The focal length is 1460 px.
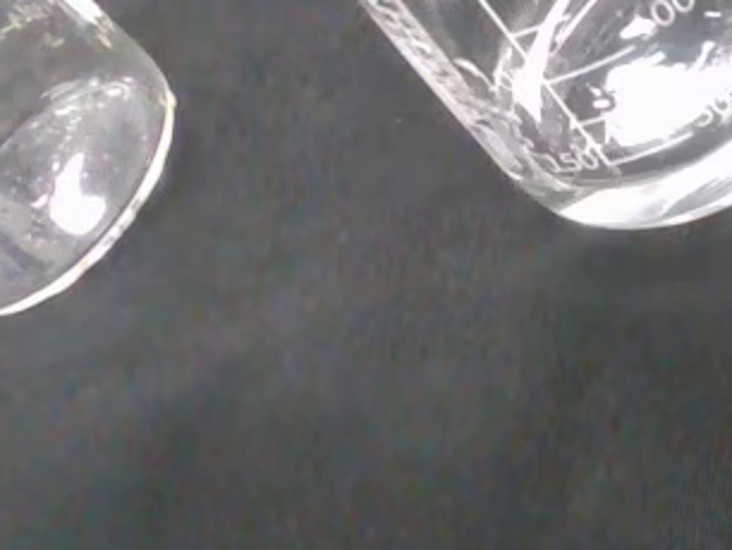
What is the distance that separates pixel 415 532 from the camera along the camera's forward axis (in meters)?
0.198

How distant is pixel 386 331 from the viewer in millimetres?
223

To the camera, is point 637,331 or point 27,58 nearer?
point 637,331

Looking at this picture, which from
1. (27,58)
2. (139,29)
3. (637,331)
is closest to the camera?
(637,331)

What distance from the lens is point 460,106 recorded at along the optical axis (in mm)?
197

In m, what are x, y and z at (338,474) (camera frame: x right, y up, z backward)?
(-0.004, -0.029, -0.212)

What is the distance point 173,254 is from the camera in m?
0.267

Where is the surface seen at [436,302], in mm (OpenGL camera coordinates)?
(11, -4, -220)

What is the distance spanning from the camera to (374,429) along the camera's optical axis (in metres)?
0.213

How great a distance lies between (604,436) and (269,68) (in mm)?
122

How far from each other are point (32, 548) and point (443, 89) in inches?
4.17

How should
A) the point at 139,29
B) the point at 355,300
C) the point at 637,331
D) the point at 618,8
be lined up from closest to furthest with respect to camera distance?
the point at 618,8 < the point at 637,331 < the point at 355,300 < the point at 139,29

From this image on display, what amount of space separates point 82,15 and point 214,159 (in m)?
0.035

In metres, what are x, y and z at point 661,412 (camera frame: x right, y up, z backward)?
(0.038, -0.018, -0.185)

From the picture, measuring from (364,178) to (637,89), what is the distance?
0.074 metres

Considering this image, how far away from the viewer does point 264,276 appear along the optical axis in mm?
248

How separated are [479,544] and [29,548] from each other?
0.288 ft

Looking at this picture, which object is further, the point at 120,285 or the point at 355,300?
the point at 120,285

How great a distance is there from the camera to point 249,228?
257mm

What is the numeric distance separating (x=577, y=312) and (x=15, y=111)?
4.52 inches

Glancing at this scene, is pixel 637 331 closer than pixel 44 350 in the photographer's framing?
Yes

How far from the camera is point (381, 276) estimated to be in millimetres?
231

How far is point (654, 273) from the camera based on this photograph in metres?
0.198
